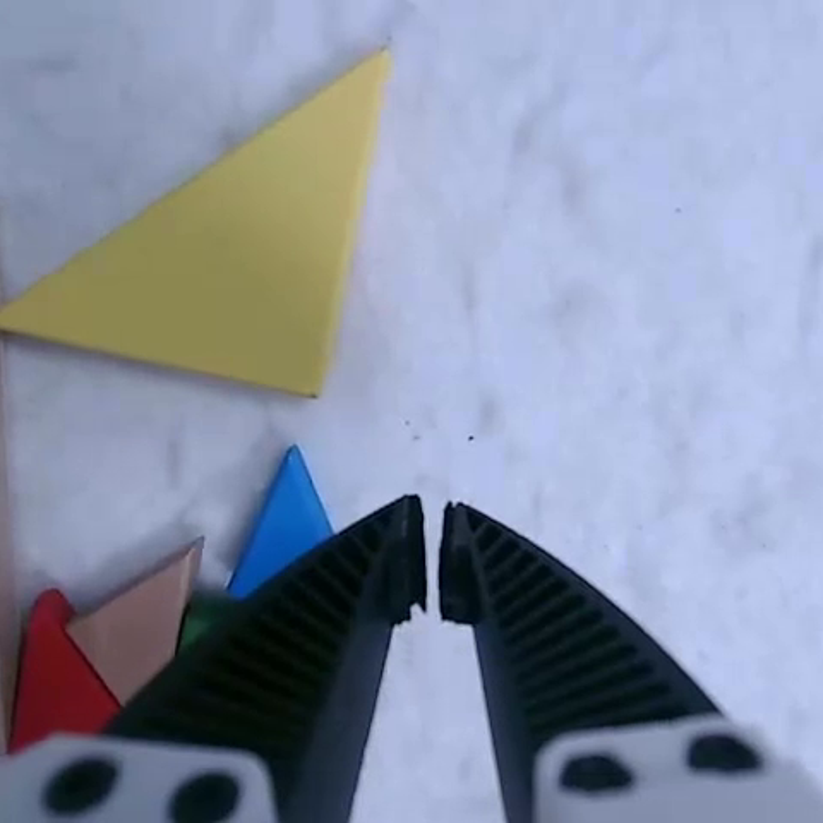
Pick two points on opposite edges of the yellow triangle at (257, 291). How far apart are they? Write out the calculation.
Actual size ≈ 4.7 cm
Endpoints: (185, 184), (322, 385)
Apparent size = sqrt((322 - 185)^2 + (385 - 184)^2) = 243 px
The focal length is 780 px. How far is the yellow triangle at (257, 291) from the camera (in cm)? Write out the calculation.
Distance from the camera = focal length * actual size / apparent size = 780 * 4.7 / 243 = 15.1 cm
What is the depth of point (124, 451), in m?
0.169
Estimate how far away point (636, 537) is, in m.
0.171
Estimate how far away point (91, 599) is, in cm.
17.4
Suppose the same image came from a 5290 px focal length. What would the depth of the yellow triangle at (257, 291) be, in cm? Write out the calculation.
Distance from the camera = focal length * actual size / apparent size = 5290 * 4.7 / 243 = 102.3 cm
